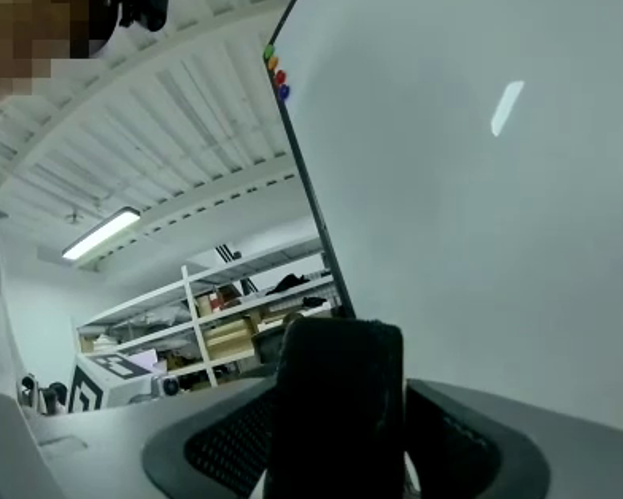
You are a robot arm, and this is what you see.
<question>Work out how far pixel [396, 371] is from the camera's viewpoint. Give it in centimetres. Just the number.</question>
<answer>9.4</answer>
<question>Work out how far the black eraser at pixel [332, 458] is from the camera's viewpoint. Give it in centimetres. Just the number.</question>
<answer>8.4</answer>
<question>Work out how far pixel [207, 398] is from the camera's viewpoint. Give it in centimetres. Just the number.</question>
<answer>7.9</answer>
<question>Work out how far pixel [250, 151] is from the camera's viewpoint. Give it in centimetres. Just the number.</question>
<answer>282.0</answer>
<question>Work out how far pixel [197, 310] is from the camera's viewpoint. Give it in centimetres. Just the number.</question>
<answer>239.4</answer>
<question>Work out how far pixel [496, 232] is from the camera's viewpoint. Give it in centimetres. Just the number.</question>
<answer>18.1</answer>
